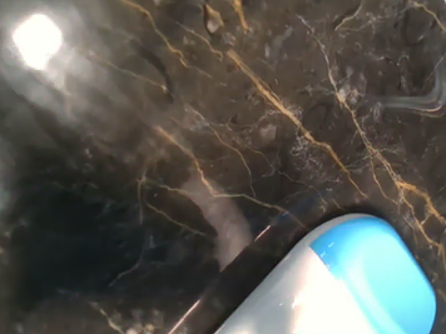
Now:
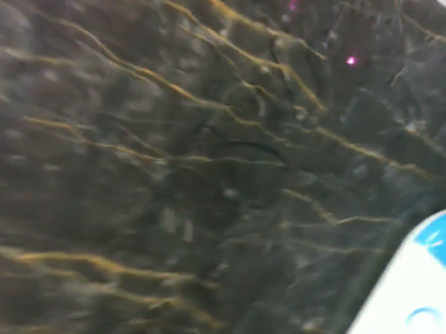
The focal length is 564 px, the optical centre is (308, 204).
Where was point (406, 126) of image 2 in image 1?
[336, 92]
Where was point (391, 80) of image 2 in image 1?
[337, 23]
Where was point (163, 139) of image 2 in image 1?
out of view
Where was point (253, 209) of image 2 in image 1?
[102, 145]
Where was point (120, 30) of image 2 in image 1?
out of view
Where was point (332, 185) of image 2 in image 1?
[225, 142]
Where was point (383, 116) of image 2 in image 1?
[315, 68]
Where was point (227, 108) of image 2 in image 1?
out of view
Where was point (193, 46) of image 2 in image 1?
out of view
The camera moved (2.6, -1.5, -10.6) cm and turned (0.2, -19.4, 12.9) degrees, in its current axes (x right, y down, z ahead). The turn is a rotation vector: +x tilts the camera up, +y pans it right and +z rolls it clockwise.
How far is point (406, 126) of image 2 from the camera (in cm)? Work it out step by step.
Same point in image 1: (336, 92)
Lens distortion: small
Without the rotation = (336, 92) rotated by (-0.2, 19.4, -12.9) degrees = (508, 60)
Disparity in x = 508 - 406 = 102 px
Pixels from centre = 508 - 308 = 200 px
Depth = (focal length * move right - pixels from centre * move ahead) / disparity = (564 * 2.6 - 200 * (-10.6)) / 102 = (1466.4 - (-2120)) / 102 = 3586.4 / 102 = 35.2 cm
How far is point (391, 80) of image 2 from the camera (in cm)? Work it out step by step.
Same point in image 1: (337, 23)
Lens distortion: small
Without the rotation = (337, 23) rotated by (-0.2, 19.4, -12.9) degrees = (492, -11)
Disparity in x = 492 - 391 = 101 px
Pixels from centre = 492 - 308 = 184 px
Depth = (focal length * move right - pixels from centre * move ahead) / disparity = (564 * 2.6 - 184 * (-10.6)) / 101 = (1466.4 - (-1950.4)) / 101 = 3416.8 / 101 = 33.8 cm
